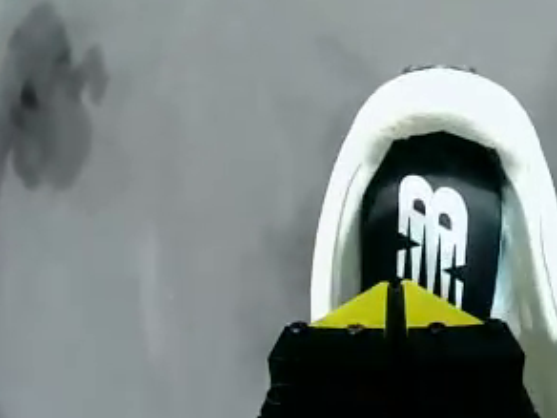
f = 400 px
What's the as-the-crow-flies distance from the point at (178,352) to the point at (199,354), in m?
Around 0.016 metres.

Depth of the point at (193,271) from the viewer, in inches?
Around 9.7 inches.

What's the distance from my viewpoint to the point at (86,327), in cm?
Around 27.9 centimetres.

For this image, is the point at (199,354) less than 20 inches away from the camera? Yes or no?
Yes.

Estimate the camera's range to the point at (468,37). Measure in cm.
Around 19.9 centimetres.

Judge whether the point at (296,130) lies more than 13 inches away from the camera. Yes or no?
No.

